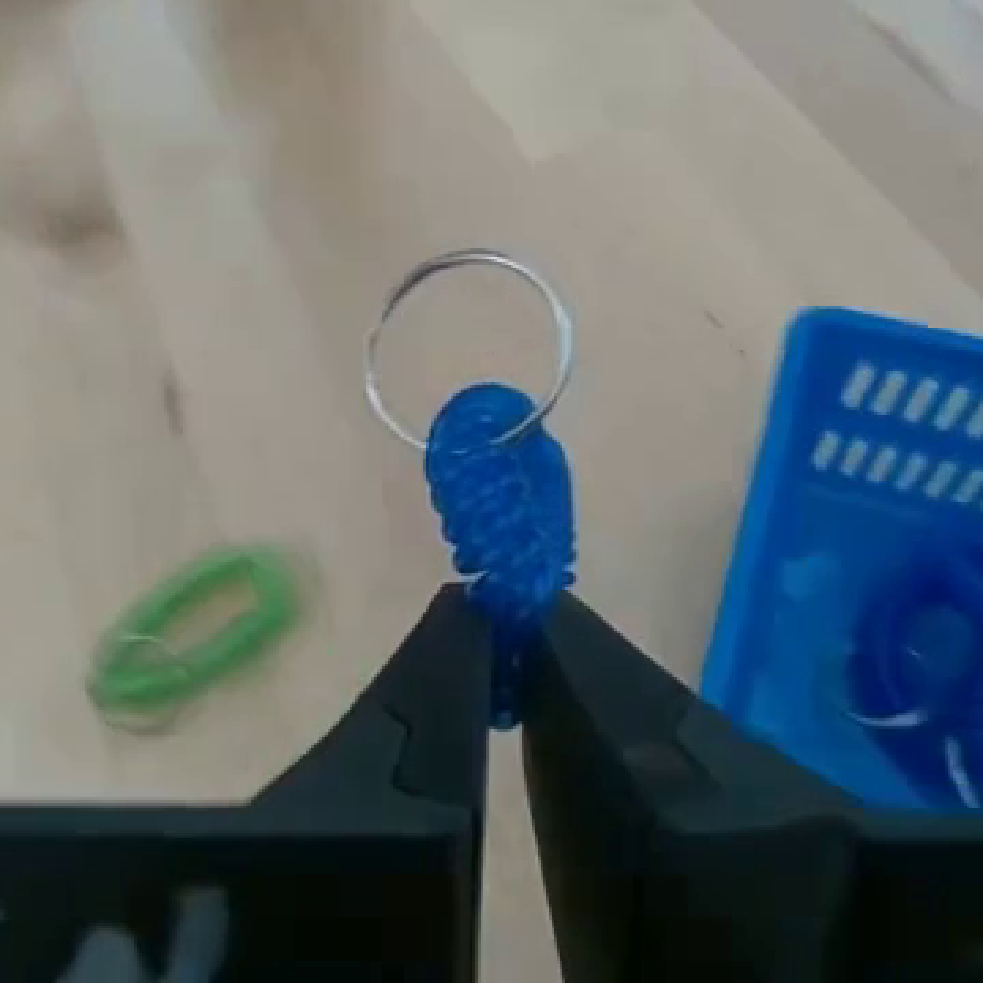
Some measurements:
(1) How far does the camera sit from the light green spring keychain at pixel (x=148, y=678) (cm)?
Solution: 23 cm.
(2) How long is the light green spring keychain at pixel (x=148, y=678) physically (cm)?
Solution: 6 cm.
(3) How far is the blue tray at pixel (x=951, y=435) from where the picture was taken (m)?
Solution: 0.21 m.
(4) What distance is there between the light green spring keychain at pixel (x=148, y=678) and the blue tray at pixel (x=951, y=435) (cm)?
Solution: 21 cm.
